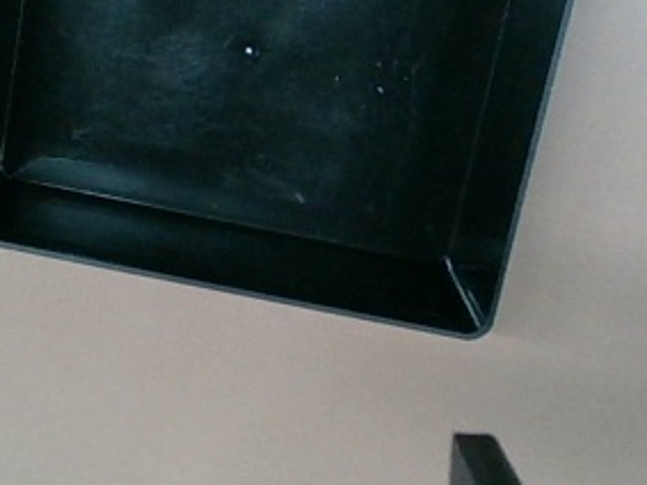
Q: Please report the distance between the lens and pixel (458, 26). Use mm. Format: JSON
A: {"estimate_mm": 545}
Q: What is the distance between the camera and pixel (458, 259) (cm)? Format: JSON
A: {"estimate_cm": 57.9}
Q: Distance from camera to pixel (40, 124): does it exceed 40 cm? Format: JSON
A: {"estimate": true}
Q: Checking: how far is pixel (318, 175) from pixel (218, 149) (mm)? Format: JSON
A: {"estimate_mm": 67}
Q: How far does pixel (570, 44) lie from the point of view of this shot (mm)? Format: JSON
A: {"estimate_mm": 553}
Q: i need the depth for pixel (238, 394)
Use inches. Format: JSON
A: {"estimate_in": 24.3}
